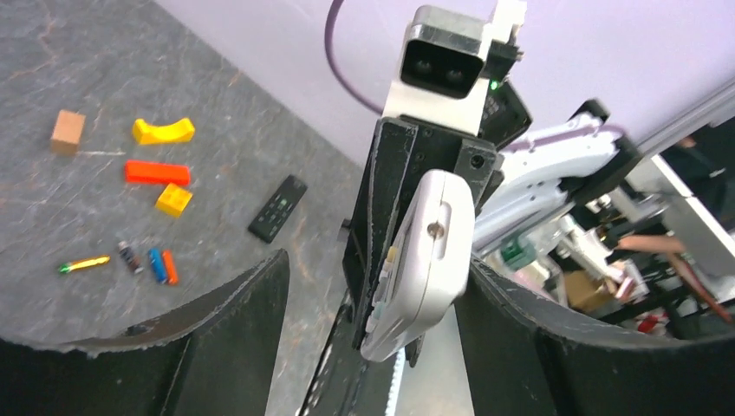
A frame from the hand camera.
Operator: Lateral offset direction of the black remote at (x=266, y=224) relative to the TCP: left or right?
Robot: Left
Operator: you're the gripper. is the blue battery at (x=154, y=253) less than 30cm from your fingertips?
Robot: No
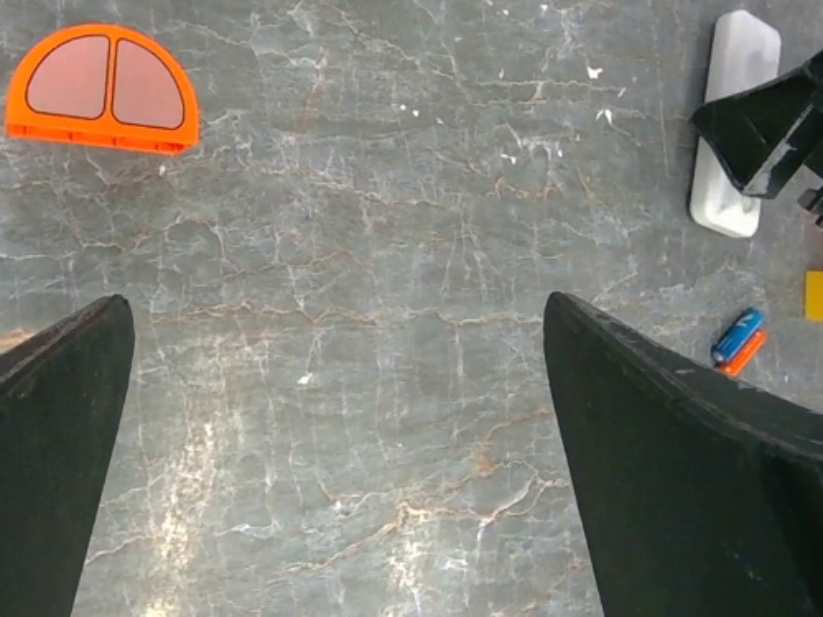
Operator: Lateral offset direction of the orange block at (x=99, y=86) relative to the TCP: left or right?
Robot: Left
